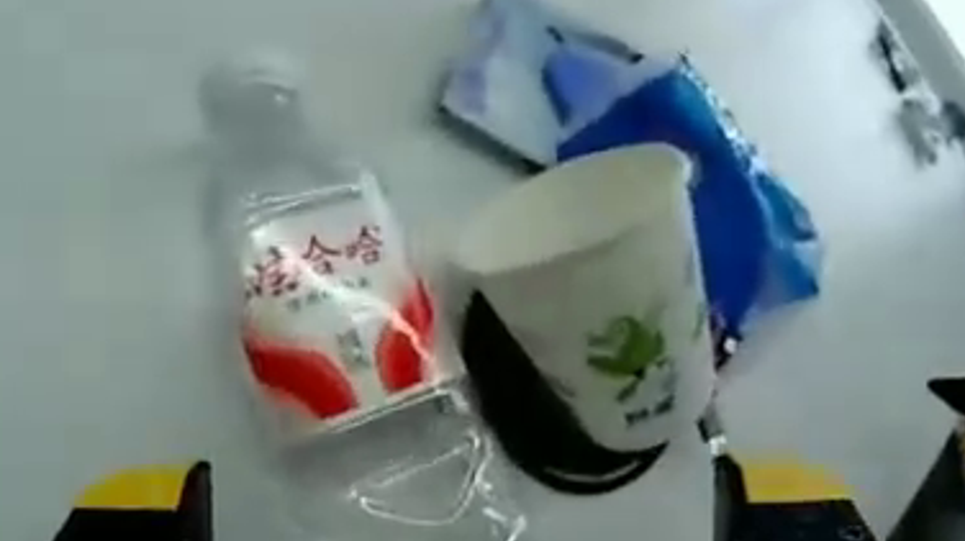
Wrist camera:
The white paper cup lies at roughly 129 mm from the camera.
The overall length of the white paper cup works out to 92 mm.
The distance from the camera to the bottle is 162 mm.
A straight line from the bottle @ (x=388, y=462) to the white paper cup @ (x=583, y=257) would be 90 mm long.
